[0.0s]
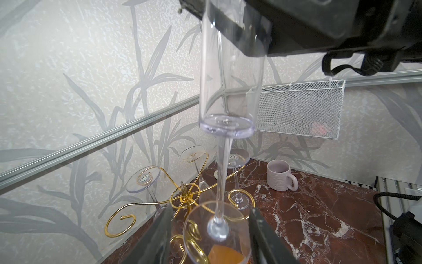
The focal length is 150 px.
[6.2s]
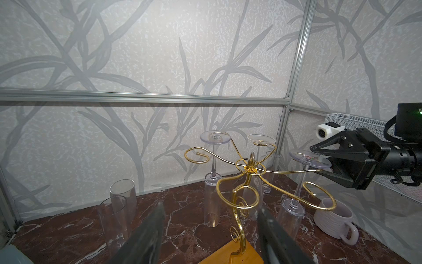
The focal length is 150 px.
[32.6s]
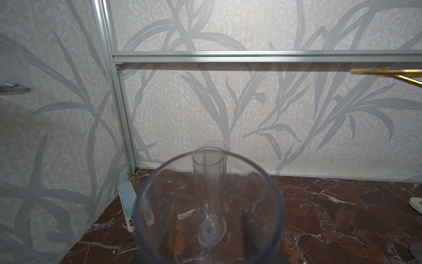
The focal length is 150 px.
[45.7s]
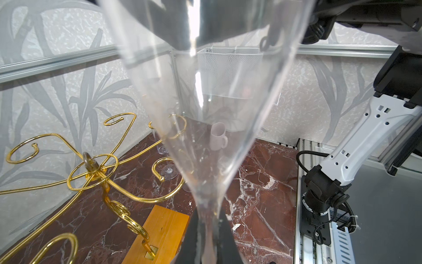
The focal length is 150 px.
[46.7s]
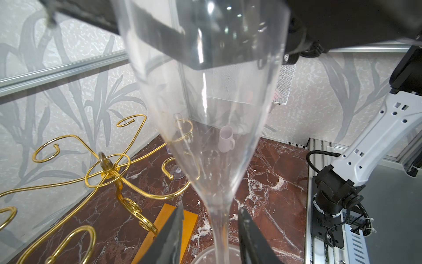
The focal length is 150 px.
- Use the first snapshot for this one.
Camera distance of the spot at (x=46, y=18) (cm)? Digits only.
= 41.4
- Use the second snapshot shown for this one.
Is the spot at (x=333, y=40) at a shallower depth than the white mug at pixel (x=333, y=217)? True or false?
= False
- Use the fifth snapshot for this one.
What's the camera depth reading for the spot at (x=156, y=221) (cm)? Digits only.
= 44.1
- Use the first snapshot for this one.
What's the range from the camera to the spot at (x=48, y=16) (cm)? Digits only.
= 41.5
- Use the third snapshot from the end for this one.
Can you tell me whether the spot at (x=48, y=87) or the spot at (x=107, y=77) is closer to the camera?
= spot at (x=48, y=87)
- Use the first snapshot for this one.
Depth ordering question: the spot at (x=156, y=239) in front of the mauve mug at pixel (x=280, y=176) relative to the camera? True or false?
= True
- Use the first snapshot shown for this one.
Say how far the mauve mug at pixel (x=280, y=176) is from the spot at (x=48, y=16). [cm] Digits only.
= 89.9
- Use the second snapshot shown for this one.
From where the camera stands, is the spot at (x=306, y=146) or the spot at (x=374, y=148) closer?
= spot at (x=374, y=148)
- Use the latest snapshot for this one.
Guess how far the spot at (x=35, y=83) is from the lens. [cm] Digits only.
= 38.9
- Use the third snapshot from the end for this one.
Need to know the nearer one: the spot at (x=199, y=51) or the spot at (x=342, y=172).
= spot at (x=199, y=51)
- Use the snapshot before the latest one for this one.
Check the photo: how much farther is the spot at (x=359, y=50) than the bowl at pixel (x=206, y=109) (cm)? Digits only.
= 32.4
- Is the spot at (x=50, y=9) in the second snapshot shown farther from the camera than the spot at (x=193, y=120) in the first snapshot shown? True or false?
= False
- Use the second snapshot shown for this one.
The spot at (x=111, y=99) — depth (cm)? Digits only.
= 48.5
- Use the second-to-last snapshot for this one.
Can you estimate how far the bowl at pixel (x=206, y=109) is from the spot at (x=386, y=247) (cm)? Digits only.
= 60.5
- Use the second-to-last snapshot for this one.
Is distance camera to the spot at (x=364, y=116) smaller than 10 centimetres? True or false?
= False
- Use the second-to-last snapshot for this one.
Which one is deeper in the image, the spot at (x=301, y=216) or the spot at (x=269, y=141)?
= spot at (x=269, y=141)
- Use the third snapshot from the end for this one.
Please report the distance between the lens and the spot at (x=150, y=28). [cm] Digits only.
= 47.1
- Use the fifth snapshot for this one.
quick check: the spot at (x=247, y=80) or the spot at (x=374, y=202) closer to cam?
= spot at (x=247, y=80)
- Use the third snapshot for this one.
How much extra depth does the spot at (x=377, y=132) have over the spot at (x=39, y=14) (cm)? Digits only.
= 20.5
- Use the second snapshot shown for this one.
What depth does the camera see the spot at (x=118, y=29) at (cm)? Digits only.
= 47.4
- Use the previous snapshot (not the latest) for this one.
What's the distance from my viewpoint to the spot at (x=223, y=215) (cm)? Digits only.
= 8.3
